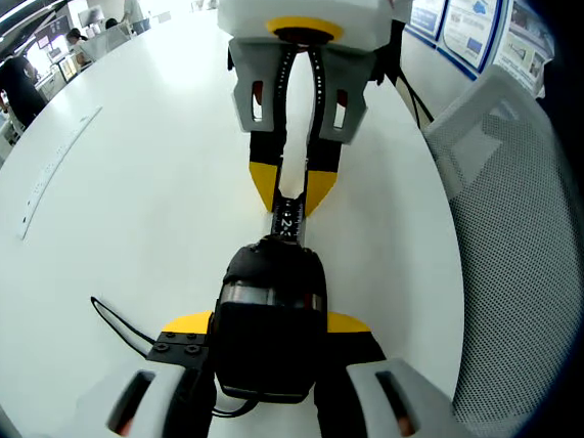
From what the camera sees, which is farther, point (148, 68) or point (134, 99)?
point (148, 68)

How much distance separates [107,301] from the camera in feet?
0.410

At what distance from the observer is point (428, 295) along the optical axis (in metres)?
0.158

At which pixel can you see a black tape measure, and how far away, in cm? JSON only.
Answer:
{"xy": [269, 319], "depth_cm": 6.9}

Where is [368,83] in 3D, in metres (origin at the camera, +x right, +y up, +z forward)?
(0.147, 0.249, 0.325)

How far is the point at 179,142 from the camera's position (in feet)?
0.696

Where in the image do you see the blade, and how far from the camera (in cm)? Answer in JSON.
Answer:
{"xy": [286, 221], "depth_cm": 16.6}

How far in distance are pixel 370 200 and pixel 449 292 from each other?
12.4 centimetres

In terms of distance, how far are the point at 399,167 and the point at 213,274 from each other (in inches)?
8.74

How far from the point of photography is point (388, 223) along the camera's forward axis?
7.35 inches

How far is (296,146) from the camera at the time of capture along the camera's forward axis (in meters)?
0.220

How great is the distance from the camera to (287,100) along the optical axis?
26.3cm

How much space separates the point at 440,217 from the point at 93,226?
0.372 meters

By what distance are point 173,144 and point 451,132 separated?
366 millimetres

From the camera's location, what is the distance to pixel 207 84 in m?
0.280

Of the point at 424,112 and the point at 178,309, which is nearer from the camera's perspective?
the point at 178,309

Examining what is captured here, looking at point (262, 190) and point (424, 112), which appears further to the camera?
point (424, 112)

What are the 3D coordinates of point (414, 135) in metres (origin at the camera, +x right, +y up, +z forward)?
(0.181, 0.119, 0.261)

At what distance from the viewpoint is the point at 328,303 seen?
15.0cm
